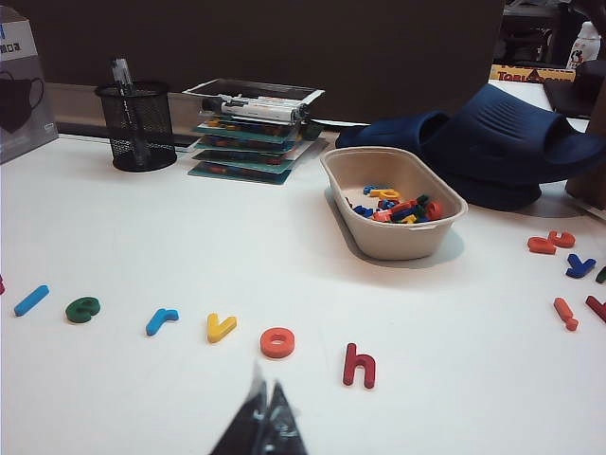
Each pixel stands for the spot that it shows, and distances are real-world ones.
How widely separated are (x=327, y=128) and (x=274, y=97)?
11.9 cm

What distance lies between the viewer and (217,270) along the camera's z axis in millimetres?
382

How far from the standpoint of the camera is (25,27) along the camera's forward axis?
582 mm

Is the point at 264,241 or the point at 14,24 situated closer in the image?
the point at 264,241

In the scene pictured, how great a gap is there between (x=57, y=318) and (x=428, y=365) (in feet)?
0.899

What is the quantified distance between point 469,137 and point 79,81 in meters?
0.663

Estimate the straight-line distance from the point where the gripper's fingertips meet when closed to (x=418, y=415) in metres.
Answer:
0.196

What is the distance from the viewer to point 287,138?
1.883 ft

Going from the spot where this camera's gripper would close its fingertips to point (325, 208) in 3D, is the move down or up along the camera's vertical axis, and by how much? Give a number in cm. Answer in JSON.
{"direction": "up", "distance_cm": 5.8}

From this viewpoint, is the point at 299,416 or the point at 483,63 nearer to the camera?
the point at 299,416

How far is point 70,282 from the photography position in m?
0.364

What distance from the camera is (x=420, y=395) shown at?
0.272m

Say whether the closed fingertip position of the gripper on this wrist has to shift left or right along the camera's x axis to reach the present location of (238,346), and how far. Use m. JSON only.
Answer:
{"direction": "left", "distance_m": 0.041}

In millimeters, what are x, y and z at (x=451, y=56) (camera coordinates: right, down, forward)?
(204, -243, 620)

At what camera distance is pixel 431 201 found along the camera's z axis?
1.466ft

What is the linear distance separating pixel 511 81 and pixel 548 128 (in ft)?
2.310

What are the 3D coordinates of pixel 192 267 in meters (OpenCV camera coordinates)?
(-0.104, 0.037, 0.386)

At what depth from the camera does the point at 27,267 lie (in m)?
0.382

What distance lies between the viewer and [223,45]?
675 millimetres

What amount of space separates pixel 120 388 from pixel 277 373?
0.099m

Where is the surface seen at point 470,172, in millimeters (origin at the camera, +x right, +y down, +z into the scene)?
(181, -61, 484)

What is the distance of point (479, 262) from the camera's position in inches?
15.81

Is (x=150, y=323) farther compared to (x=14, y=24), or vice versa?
(x=14, y=24)

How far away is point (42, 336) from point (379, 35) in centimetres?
55.7

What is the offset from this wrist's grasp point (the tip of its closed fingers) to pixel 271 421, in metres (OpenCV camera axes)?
(0.002, 0.000, -0.013)

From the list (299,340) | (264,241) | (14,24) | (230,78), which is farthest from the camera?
(230,78)

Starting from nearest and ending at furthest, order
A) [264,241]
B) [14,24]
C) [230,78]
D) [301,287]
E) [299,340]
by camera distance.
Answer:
[299,340] < [301,287] < [264,241] < [14,24] < [230,78]
